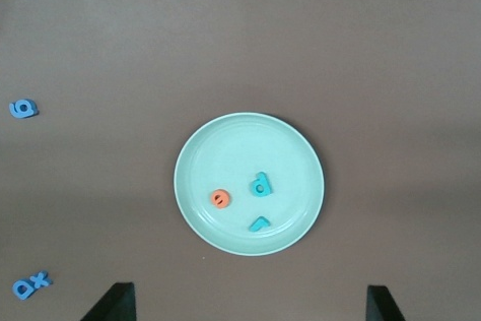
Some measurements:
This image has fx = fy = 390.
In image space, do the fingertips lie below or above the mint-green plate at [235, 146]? below
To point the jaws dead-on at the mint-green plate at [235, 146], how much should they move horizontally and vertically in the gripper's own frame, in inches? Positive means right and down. -1.8, -0.9
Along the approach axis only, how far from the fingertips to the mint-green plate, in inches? 14.5
